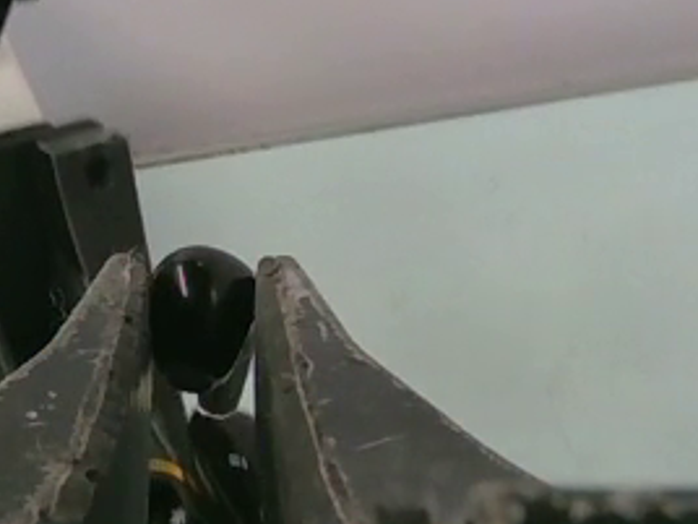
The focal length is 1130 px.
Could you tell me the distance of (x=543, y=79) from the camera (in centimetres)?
92.8

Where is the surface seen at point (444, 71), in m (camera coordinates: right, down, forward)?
(0.074, -0.153, 0.904)

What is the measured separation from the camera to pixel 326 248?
2.454 ft

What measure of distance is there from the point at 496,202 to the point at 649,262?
0.11m

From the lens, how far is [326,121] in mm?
916

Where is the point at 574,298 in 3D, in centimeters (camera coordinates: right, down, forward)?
(13.3, 2.0, 70.7)

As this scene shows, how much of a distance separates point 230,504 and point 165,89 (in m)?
0.67

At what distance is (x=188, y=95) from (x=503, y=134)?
246 mm

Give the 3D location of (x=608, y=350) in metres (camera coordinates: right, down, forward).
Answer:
(0.146, 0.049, 0.677)

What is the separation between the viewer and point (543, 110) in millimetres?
839

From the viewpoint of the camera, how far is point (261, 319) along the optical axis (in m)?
0.12

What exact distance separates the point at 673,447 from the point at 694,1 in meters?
0.42

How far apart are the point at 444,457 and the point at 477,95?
861mm

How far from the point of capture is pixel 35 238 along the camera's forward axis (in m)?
0.27

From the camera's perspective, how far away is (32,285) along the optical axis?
10.74 inches

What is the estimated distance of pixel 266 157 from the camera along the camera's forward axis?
2.696ft

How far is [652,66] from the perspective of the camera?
3.081 ft
